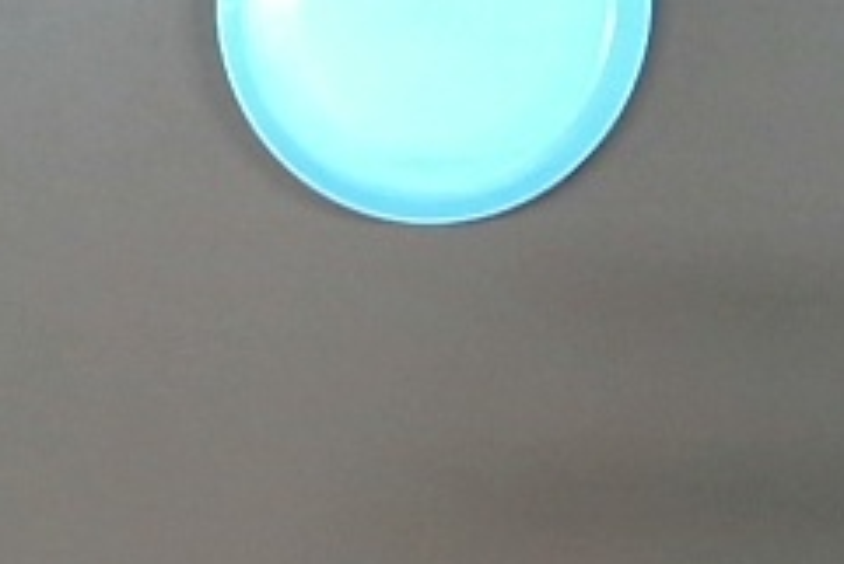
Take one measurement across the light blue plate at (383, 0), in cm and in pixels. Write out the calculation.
True size ≈ 18.5 cm
Endpoints: (218, 0), (649, 0)
Size in the image = 649 - 218 = 431 px
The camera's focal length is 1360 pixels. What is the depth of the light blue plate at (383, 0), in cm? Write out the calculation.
Distance = focal length · true size / size in the image = 1360 · 18.5 / 431 = 58.4 cm
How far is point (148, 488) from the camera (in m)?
0.65
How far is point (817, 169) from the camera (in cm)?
60.5
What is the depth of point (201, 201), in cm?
61.9
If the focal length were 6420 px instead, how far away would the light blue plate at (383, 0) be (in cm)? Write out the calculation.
Distance = focal length · true size / size in the image = 6420 · 18.5 / 431 = 275.6 cm
